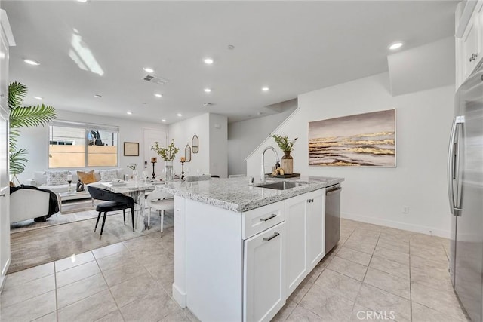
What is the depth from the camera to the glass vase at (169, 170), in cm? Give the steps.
Edge pixels: (168, 160), (169, 181)
Actual size across the line of sight ~ 38.4 cm
Size in pixels = sqrt((169 - 168)**2 + (181 - 160)**2) = 21 px
Focal length ~ 190 px
Distance from the camera = focal length * actual size / size in pixels = 190 * 38.4 / 21 = 347.4 cm
